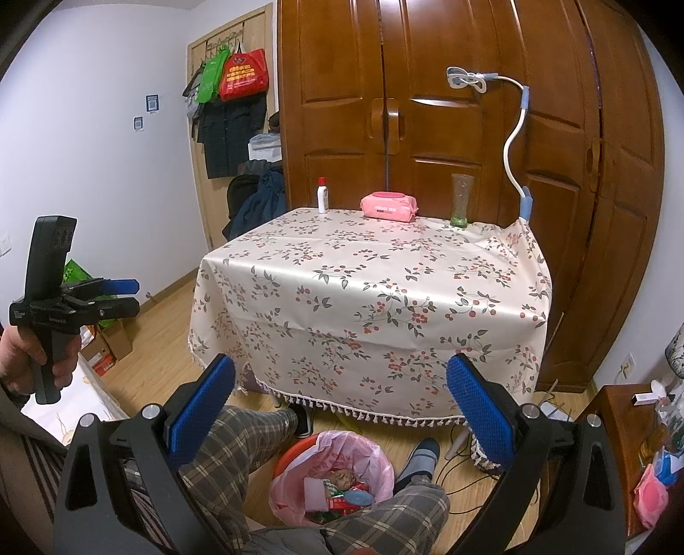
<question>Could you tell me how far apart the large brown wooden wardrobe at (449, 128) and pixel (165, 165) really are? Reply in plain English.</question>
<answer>The large brown wooden wardrobe at (449, 128) and pixel (165, 165) sit about 80.3 inches from each other.</answer>
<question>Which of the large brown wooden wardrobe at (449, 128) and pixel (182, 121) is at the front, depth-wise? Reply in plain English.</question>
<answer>Of the two, the large brown wooden wardrobe at (449, 128) and pixel (182, 121), the one nearest the camera is the large brown wooden wardrobe at (449, 128).</answer>
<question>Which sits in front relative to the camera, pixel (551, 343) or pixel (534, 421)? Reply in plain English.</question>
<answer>Of the two, pixel (551, 343) and pixel (534, 421), the one nearest the camera is pixel (534, 421).</answer>
